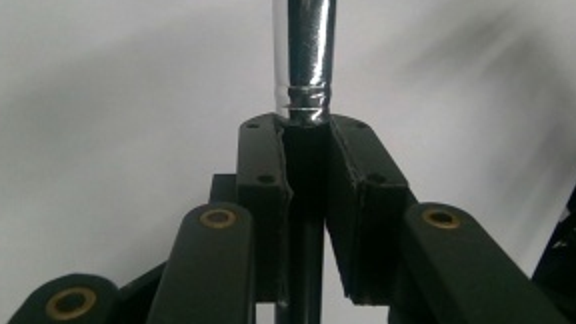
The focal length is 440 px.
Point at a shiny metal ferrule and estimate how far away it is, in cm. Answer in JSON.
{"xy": [297, 49], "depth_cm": 8.3}
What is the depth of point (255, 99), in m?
0.177
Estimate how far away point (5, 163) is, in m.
0.124
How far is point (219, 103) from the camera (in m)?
0.168
